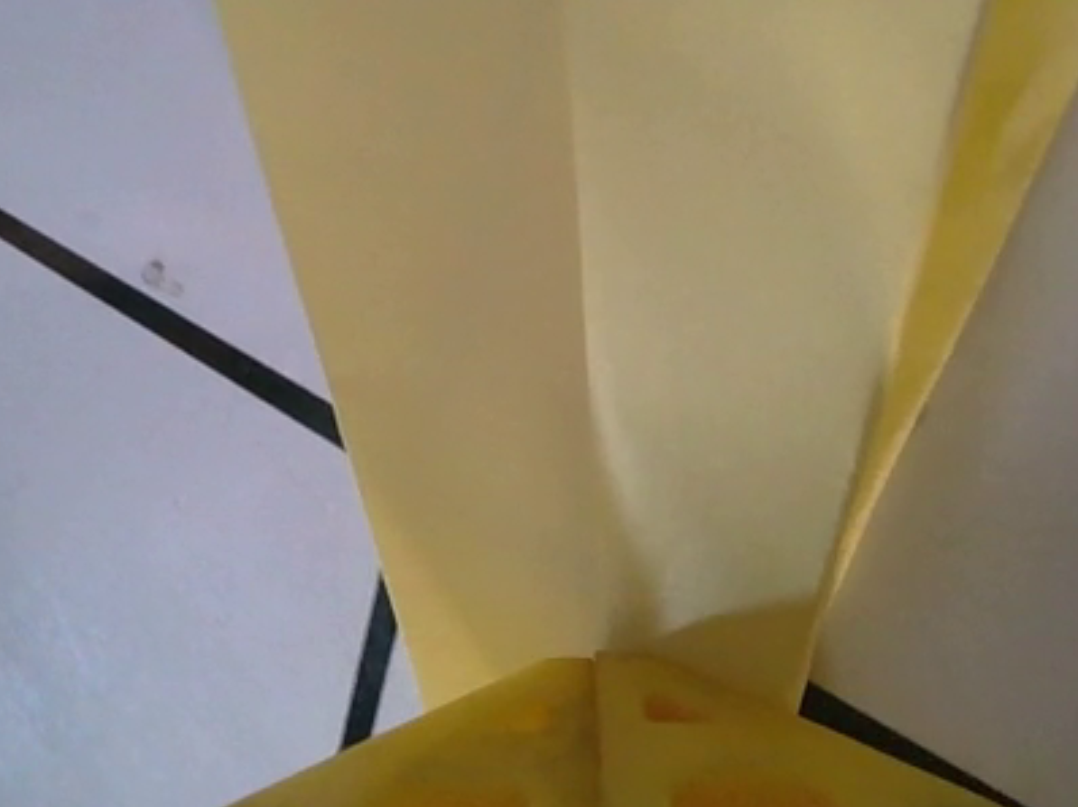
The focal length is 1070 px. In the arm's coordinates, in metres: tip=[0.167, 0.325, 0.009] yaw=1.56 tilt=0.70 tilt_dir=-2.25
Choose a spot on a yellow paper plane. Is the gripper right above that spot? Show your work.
Yellow paper plane: pixel (602, 150)
Spot straight below the gripper: (615, 705)
Gap right in the picture ≈ 0.001 m
Gap up in the picture ≈ 0.049 m
Picture right, in the arm's axes = (cos(yaw), sin(yaw)) = (cos(1.56), sin(1.56)) = (0.011, 1.000)
Picture up, in the arm's axes = (-sin(yaw), cos(yaw)) = (-1.000, 0.011)
Move = gap right × picture right + gap up × picture up = 0.001 × (0.011, 1.000) + 0.049 × (-1.000, 0.011) = (-0.049, 0.002) m
Target = tip + move = (0.167, 0.325) + (-0.049, 0.002) = (0.118, 0.327) m
Distance to move = √((-0.049)² + 0.002²) = 0.049 m
Lined up (within 0.02 m)? 0.049 ≥ 0.02, so no
